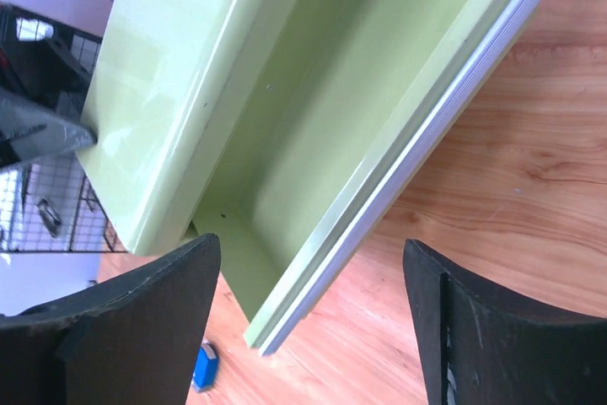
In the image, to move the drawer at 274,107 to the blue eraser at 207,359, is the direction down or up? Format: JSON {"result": "down"}
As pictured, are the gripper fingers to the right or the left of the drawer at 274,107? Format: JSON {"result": "right"}
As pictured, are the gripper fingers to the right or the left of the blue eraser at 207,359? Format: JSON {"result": "right"}
